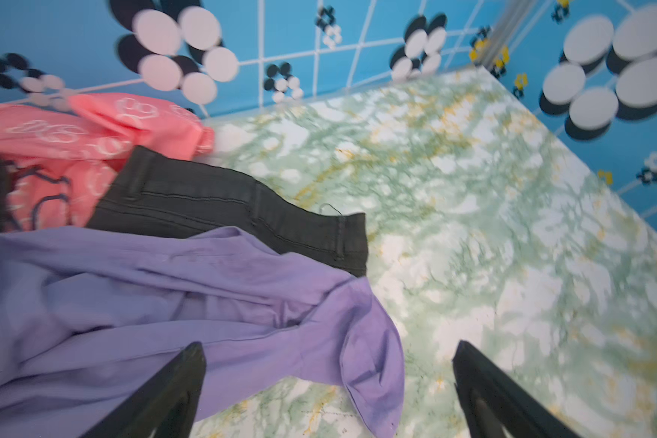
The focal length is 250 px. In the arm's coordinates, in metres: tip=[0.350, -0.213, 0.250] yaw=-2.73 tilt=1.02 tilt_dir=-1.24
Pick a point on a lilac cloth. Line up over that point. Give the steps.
Lilac cloth: at (77, 307)
Spot straight below the gripper: (297, 373)
Offset right in the image ≈ -0.170 m
Offset up in the image ≈ 0.038 m
Image right, in the arm's axes = (cos(yaw), sin(yaw)) = (cos(-2.73), sin(-2.73)) = (-0.916, -0.400)
Image up, in the arm's axes = (-sin(yaw), cos(yaw)) = (0.400, -0.916)
Move = offset right · image right + offset up · image up = -0.170 · (-0.916, -0.400) + 0.038 · (0.400, -0.916) = (0.171, 0.033) m
New position = tip + move = (0.350, -0.213) + (0.171, 0.033) = (0.521, -0.180) m
Distance to move = √(0.171² + 0.033²) = 0.174 m
Lined up before moving (within 0.02 m)? 0.174 ≥ 0.02, so no
